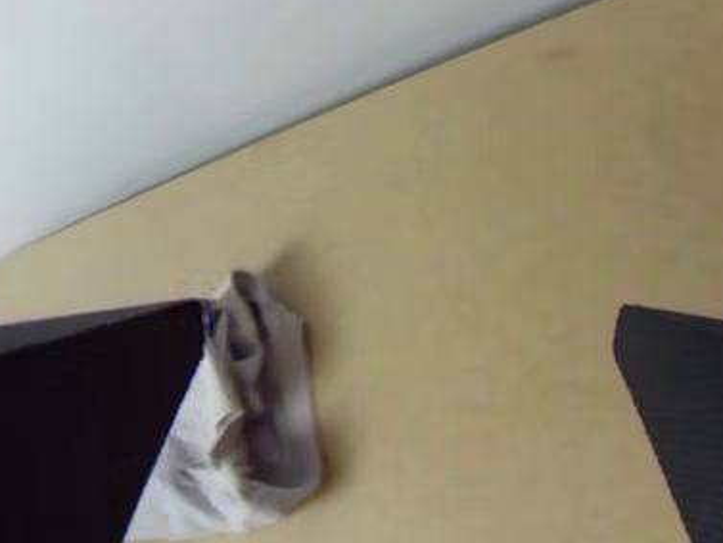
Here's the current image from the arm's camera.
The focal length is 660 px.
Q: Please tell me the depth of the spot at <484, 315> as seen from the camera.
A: I'd estimate 17.9 inches.
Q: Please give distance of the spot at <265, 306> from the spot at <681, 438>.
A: Around 19.2 inches.
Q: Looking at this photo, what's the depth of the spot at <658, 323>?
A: Roughly 3.7 inches.
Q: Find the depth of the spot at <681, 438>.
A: 3.4 inches, roughly.
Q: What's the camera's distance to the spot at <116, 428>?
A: I'd say 3.3 inches.
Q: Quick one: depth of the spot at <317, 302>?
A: 21.6 inches from the camera.
